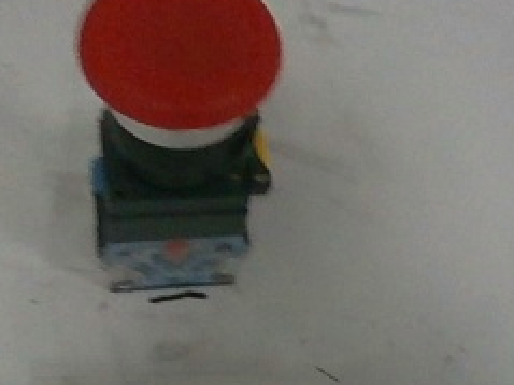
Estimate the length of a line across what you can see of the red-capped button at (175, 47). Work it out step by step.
Actual span ≈ 3.7 cm
Edge pixels: (80, 47), (280, 47)
Span in the image = 280 - 80 = 200 px
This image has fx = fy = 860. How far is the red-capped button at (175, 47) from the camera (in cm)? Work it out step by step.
Distance = focal length · actual span / span in the image = 860 · 3.7 / 200 = 15.9 cm
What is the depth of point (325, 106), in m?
0.251
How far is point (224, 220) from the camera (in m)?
0.193
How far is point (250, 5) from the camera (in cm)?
16.4
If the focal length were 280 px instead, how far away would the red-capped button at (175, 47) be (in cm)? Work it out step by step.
Distance = focal length · actual span / span in the image = 280 · 3.7 / 200 = 5.2 cm
